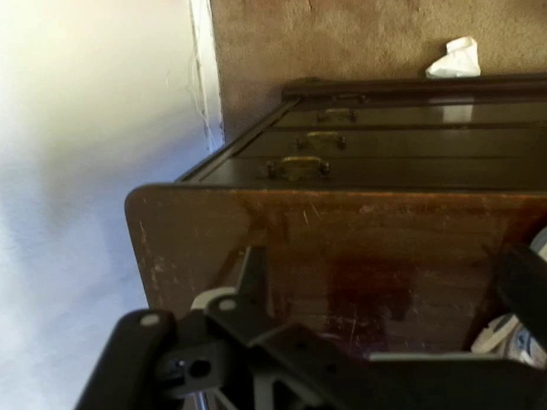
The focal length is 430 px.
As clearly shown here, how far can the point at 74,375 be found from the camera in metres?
0.775

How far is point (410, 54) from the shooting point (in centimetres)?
105.9

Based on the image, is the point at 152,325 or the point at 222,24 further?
the point at 222,24

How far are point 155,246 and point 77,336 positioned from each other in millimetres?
403

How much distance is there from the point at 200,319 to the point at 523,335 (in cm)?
32.3

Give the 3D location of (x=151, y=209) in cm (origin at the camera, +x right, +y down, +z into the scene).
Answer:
(-12.8, 0.5, 46.9)

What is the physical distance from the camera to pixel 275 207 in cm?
42.6

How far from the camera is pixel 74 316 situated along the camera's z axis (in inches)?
30.44

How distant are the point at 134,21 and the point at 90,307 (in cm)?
57.4

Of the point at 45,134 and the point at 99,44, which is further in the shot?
the point at 99,44

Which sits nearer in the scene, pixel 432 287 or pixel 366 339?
pixel 432 287

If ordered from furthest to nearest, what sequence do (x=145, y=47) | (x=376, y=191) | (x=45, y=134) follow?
(x=145, y=47), (x=45, y=134), (x=376, y=191)

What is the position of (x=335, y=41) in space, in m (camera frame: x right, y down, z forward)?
(0.160, -0.422, 1.109)

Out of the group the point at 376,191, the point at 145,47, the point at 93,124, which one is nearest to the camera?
the point at 376,191

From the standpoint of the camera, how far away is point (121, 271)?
882 millimetres

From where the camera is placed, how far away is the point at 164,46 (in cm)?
102.1

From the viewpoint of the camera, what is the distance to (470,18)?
3.242 ft

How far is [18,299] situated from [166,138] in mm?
474

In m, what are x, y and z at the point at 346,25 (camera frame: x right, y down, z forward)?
(0.185, -0.453, 1.088)

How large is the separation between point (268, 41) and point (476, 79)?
549mm

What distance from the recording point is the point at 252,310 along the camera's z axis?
112 millimetres

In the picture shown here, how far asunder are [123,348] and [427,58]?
43.63 inches

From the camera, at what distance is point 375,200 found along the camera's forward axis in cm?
39.2
